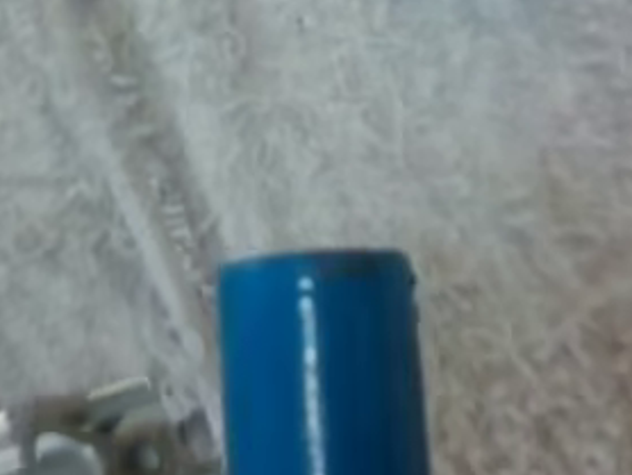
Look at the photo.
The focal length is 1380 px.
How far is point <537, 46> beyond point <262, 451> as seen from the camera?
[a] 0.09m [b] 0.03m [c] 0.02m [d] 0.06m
[a] 0.09m
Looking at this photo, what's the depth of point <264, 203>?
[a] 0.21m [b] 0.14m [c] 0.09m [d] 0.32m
[a] 0.21m
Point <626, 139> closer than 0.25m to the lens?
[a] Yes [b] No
[a] Yes
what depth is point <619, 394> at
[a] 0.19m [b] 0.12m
[a] 0.19m
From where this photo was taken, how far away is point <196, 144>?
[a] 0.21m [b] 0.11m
[a] 0.21m
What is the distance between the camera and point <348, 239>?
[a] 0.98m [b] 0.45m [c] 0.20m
[c] 0.20m
